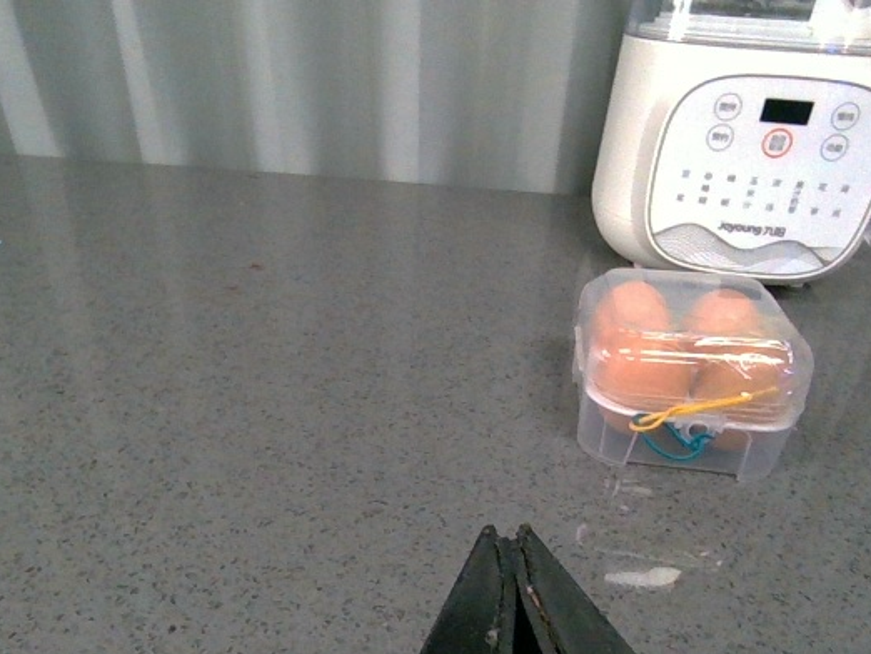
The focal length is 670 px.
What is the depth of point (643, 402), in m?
0.301
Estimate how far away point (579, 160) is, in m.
0.725
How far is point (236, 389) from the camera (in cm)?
36.3
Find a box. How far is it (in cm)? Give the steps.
Position in the image: (694, 371)
Opposite edges: (573, 359), (810, 385)
Apparent size = √((810 − 573)² + (385 − 359)²) = 238 px
Physical size ≈ 10.6 cm
Depth = focal length × physical size ÷ apparent size = 670 × 10.6 ÷ 238 = 29.8 cm
